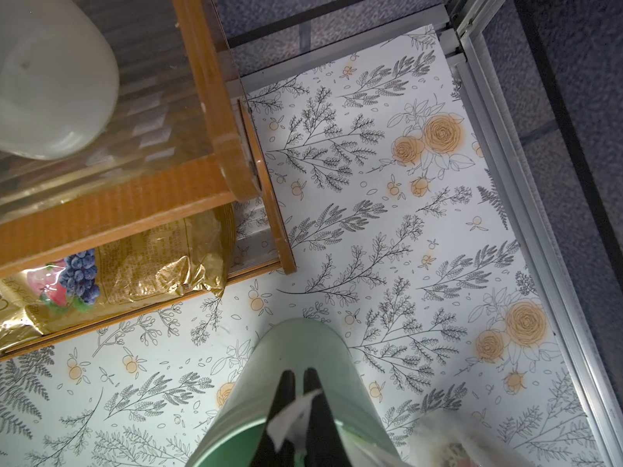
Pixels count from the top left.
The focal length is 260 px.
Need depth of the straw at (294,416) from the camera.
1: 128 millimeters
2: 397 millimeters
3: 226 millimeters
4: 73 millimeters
4

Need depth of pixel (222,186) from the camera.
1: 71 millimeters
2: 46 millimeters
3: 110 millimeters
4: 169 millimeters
3

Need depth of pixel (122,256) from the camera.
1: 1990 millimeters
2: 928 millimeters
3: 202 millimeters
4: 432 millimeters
3

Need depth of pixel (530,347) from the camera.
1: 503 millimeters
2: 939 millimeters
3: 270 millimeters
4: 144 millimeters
3

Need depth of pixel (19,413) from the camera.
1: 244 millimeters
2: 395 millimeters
1

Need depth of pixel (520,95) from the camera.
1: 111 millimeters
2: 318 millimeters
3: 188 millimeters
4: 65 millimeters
2

